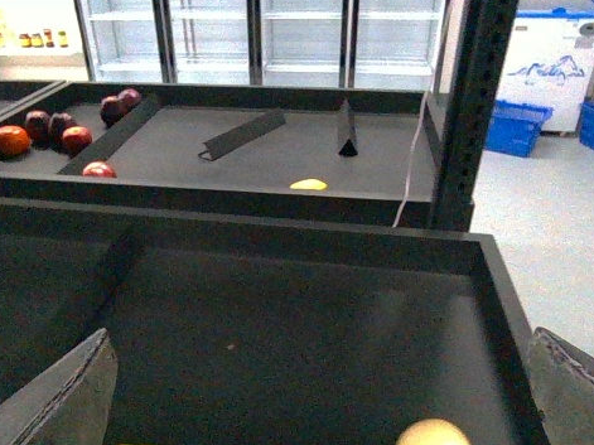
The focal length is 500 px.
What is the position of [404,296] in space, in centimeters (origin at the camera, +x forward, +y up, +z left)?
(79.6, -11.7, -16.7)

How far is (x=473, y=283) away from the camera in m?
0.82

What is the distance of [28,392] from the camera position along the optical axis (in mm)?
75

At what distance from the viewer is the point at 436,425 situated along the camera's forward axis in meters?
0.52

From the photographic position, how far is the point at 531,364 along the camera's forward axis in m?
0.10

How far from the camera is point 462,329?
736mm

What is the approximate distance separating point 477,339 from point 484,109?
0.34 m

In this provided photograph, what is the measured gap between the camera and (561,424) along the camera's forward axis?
3.46 inches

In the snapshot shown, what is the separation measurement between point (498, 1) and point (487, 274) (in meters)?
0.38

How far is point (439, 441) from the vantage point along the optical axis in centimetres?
49.4

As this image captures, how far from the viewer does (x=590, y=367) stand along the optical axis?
0.09 m

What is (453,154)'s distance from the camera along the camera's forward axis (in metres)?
0.80

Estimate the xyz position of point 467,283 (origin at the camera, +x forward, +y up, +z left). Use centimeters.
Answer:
(82.3, -9.8, -27.4)

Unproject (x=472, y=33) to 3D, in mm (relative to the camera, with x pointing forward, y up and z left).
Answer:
(705, 260, -240)
